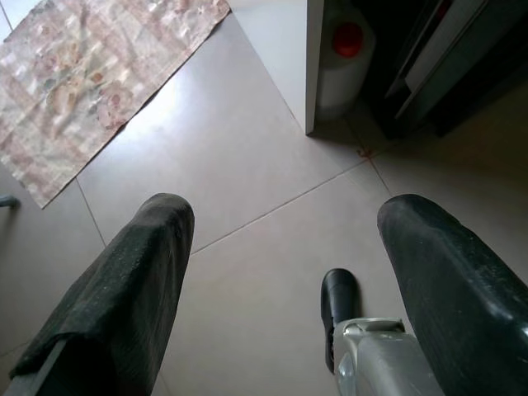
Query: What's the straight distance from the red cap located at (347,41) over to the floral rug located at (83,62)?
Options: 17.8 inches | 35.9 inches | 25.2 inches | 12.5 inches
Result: 25.2 inches
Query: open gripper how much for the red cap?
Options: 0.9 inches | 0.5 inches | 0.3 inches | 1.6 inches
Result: 1.6 inches
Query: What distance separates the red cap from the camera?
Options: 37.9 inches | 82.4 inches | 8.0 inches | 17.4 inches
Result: 17.4 inches
